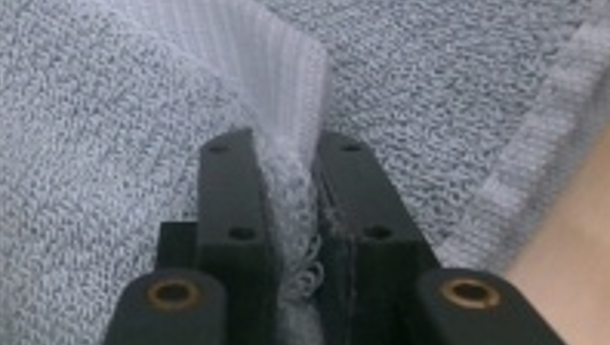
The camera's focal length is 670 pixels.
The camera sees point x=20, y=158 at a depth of 10.9 centimetres.
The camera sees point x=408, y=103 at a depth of 10.6 centimetres.
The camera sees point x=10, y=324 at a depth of 9.4 centimetres.
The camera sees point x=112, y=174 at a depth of 10.6 centimetres.
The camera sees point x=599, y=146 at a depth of 11.6 centimetres.
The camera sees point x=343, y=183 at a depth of 8.8 centimetres.
